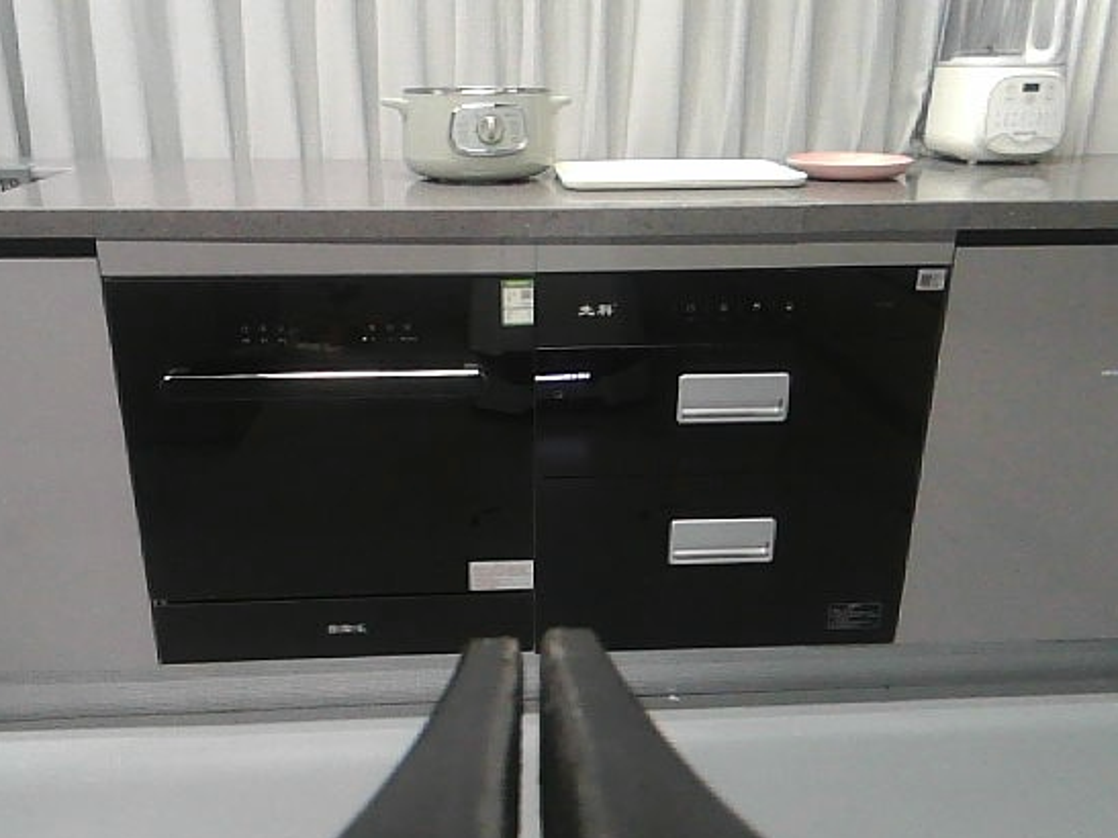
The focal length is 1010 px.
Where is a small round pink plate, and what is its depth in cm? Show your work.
Position in the image: (853, 164)
Edges: (792, 166), (908, 166)
Span in pixels = 908 - 792 = 116 px
True span ≈ 17.6 cm
Distance from the camera = focal length · true span / span in pixels = 1010 · 17.6 / 116 = 153.2 cm
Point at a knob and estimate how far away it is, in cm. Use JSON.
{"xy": [489, 129], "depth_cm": 152.0}
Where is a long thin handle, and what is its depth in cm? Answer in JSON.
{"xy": [321, 375], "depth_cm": 142.8}
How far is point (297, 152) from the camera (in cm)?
194.5
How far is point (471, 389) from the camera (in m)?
1.446
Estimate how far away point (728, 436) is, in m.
1.513
